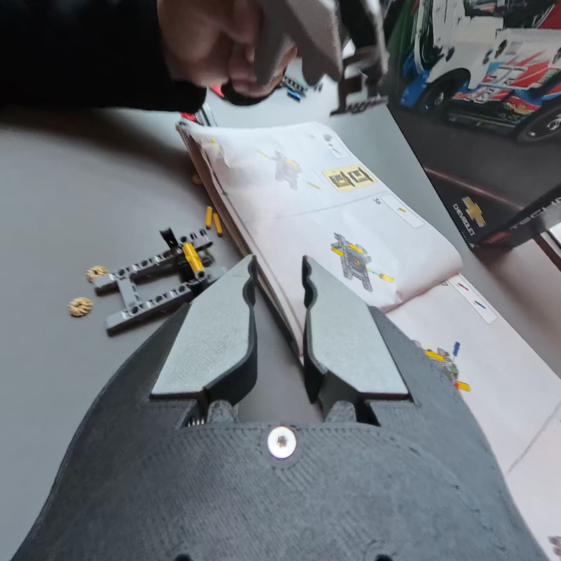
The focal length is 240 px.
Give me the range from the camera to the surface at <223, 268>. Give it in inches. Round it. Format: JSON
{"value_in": 7}
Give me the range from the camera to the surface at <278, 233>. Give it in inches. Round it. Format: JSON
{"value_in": 8}
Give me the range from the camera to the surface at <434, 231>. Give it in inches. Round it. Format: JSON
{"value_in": 10}
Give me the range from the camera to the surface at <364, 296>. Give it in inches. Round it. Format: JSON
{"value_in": 8}
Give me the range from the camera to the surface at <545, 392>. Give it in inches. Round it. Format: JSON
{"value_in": 7}
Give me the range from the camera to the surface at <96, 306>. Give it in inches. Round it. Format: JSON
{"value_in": 6}
